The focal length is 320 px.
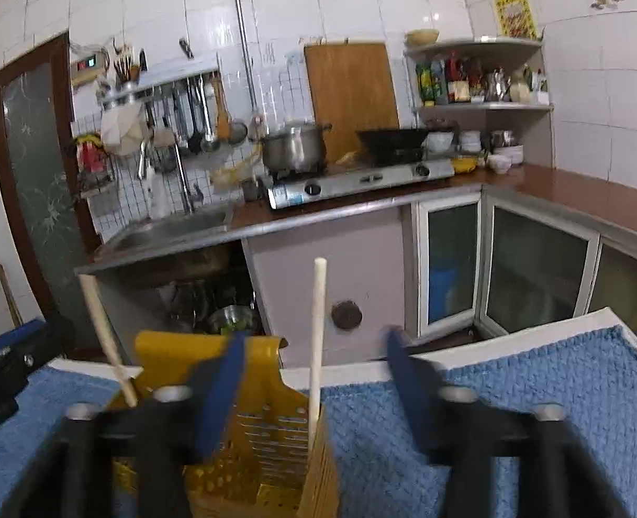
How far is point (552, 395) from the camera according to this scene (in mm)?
257

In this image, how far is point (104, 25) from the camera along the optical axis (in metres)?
1.004

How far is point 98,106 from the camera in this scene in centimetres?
115.4

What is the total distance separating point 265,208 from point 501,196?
2.858 feet

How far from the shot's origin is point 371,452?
0.844ft

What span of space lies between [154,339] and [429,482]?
9.76 inches

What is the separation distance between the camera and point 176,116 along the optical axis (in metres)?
1.236

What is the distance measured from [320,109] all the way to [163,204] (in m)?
0.857

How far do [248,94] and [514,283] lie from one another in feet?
4.544

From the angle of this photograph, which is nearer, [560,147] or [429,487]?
[429,487]

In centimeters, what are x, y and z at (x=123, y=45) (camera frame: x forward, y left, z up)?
(107.3, 93.2, 101.2)

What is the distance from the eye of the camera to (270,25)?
1222 millimetres

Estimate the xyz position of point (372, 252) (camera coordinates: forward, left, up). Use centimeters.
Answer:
(116.3, -19.6, 2.4)

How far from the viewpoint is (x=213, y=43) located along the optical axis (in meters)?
1.195

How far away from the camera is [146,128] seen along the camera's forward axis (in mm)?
1217

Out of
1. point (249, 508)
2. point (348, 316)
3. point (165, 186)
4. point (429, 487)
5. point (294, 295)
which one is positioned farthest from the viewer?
point (165, 186)

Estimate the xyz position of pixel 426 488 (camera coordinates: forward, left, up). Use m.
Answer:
(0.211, -0.091, -0.194)

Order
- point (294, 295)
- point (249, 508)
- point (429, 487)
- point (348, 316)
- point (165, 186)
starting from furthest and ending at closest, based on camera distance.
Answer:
point (165, 186) > point (348, 316) > point (294, 295) > point (429, 487) > point (249, 508)

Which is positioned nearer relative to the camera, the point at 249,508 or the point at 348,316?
the point at 249,508

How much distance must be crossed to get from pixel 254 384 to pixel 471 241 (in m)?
1.213

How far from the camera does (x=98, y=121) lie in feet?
3.873

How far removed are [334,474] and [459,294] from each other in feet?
4.061

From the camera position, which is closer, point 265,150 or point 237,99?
point 265,150
